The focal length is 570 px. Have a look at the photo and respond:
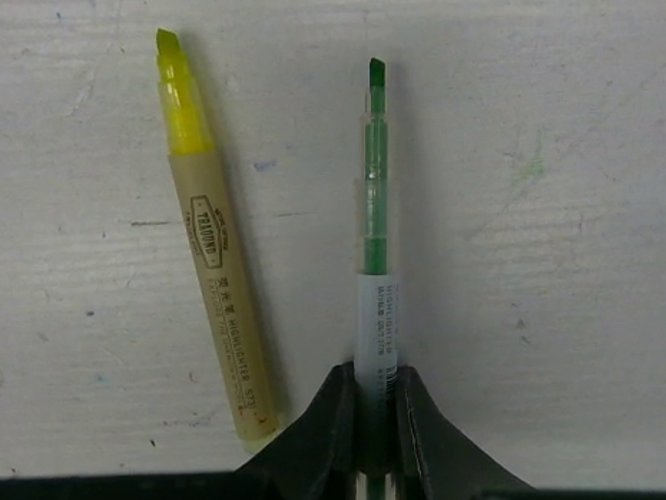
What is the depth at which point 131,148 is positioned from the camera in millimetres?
138

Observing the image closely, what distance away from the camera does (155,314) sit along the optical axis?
15.1 cm

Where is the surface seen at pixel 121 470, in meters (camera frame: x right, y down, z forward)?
(-0.063, 0.065, 0.169)

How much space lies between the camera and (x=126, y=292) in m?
0.150

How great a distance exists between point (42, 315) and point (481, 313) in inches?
4.55

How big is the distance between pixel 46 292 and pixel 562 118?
0.135 m

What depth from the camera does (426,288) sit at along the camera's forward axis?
140 millimetres

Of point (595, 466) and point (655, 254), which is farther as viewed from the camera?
point (595, 466)

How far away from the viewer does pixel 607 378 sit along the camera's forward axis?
0.466 feet

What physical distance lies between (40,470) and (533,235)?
0.516 feet

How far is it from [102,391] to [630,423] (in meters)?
0.147

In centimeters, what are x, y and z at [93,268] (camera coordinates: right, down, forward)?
(-6.1, 0.5, 14.9)

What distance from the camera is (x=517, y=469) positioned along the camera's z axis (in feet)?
0.504

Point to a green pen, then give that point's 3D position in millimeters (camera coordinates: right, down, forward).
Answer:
[374,198], at (10, -12, 127)

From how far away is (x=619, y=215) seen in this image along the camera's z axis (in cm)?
12.9

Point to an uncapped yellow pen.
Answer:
(215,262)

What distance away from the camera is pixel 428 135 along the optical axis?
5.06 inches

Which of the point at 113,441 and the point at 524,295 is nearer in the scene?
the point at 524,295

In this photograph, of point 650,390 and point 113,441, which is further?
point 113,441
